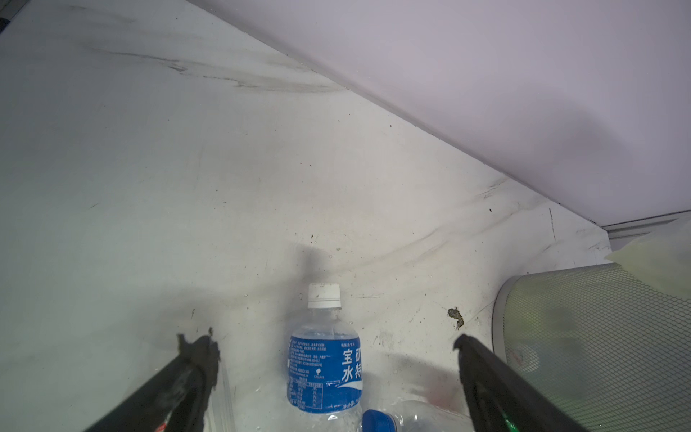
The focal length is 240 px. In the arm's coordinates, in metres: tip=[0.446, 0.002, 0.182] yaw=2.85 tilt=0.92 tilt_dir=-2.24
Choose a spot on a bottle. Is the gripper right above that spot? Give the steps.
Bottle: at (325, 360)
Where the gripper would land: (266, 328)
Offset right in the image ~ 0.036 m
Offset up in the image ~ -0.019 m
Image right, in the arm's axes = (cos(yaw), sin(yaw)) = (cos(2.85), sin(2.85)) = (-0.958, 0.287)
Image up, in the arm's axes = (-sin(yaw), cos(yaw)) = (-0.287, -0.958)
Move = offset right * image right + offset up * image up = 0.036 * (-0.958, 0.287) + (-0.019) * (-0.287, -0.958) = (-0.029, 0.029) m
Goal = tip + move = (0.446, 0.002) + (-0.029, 0.029) = (0.417, 0.031) m
Length of the move = sqrt((-0.029)**2 + 0.029**2) = 0.041 m
Lined up (within 0.02 m)? 0.041 >= 0.02, so no
